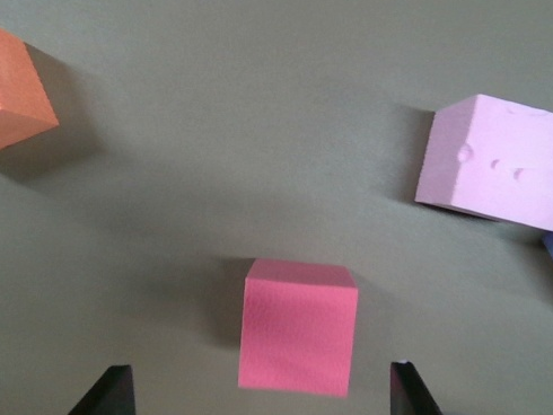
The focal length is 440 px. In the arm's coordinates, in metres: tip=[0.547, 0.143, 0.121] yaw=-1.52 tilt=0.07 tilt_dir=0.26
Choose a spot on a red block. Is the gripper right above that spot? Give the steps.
Red block: at (298, 325)
Spot straight below the gripper: (271, 320)
Error right in the picture ≈ 0.014 m
Error up in the picture ≈ -0.003 m
Picture right, in the arm's axes = (cos(yaw), sin(yaw)) = (cos(-1.52), sin(-1.52)) = (0.051, -0.999)
Picture up, in the arm's axes = (-sin(yaw), cos(yaw)) = (0.999, 0.051)
Move = error right * picture right + error up * picture up = 0.014 * (0.051, -0.999) + (-0.003) * (0.999, 0.051) = (-0.002, -0.014) m
Target = tip + move = (0.547, 0.143) + (-0.002, -0.014) = (0.545, 0.129) m
Length of the move = sqrt((-0.002)^2 + (-0.014)^2) = 0.014 m
Lined up (within 0.02 m)? 0.014 < 0.02, so yes
